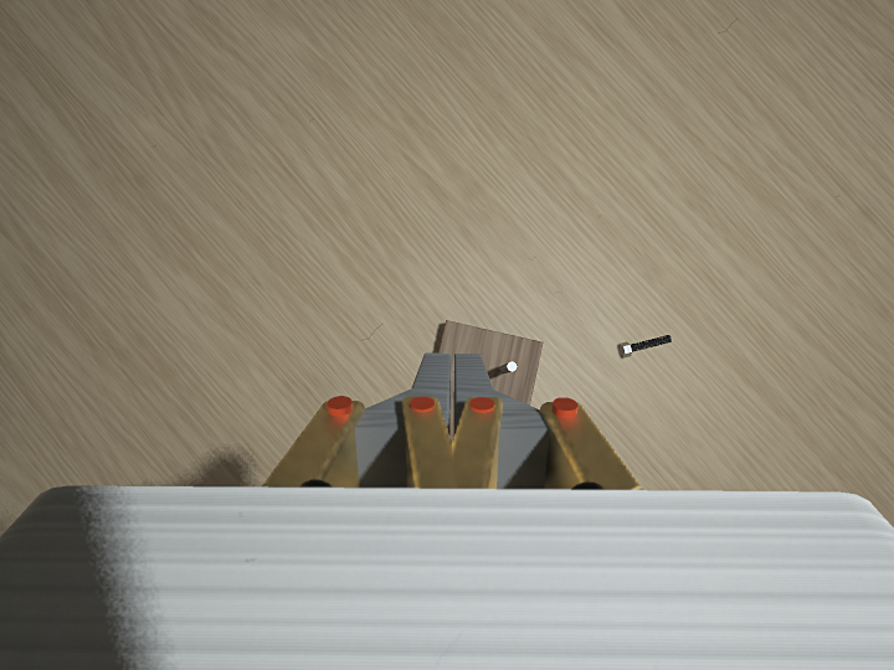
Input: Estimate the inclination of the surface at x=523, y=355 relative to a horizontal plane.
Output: 0 degrees
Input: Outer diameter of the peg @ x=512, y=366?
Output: 0.6cm
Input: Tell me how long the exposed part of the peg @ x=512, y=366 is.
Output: 5.0cm
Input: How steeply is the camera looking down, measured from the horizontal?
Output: 84 degrees
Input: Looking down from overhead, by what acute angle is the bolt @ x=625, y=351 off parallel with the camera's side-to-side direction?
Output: 14 degrees
